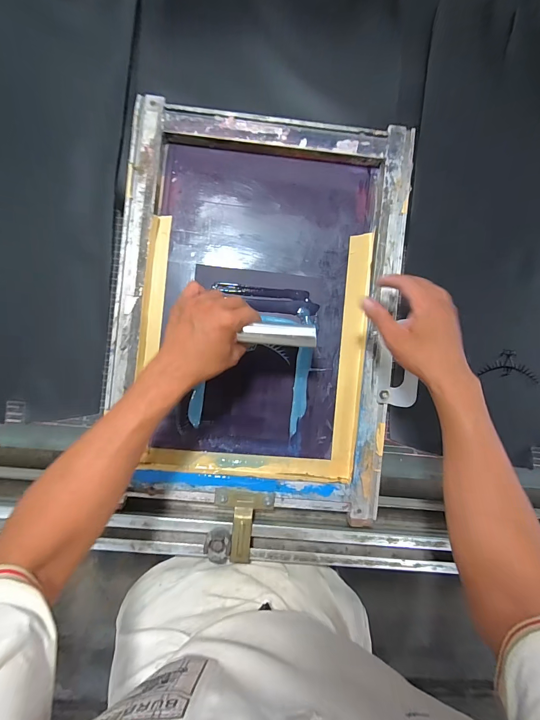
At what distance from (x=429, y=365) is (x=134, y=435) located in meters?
0.311

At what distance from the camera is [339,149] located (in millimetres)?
492

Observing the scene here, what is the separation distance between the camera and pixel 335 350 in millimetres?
516

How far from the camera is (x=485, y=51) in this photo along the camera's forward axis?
54.1cm

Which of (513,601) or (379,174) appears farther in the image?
(379,174)

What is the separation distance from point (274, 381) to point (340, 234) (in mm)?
243

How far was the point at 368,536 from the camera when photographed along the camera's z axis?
1.624ft

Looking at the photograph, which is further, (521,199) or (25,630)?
(521,199)

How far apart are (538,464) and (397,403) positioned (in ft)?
0.876

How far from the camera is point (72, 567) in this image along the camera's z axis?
0.310 meters

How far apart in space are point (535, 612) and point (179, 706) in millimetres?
285

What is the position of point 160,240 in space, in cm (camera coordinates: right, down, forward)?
(-16.2, -17.7, 50.4)

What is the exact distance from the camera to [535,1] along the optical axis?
20.44 inches

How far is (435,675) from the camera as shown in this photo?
124.9cm

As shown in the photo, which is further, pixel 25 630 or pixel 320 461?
pixel 320 461

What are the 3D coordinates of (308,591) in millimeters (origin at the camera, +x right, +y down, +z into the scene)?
(53, 321, 474)

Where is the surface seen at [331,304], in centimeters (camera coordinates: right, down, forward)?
(9.3, -8.3, 51.5)

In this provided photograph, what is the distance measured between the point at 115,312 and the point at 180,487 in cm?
26.2

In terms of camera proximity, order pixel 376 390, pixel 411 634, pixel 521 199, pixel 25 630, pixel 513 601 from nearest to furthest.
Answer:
pixel 25 630, pixel 513 601, pixel 376 390, pixel 521 199, pixel 411 634

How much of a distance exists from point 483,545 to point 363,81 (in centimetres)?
62.3

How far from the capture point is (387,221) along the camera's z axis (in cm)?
49.3

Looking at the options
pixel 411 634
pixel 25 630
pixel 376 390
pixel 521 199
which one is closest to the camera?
pixel 25 630

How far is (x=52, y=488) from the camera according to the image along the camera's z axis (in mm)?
301
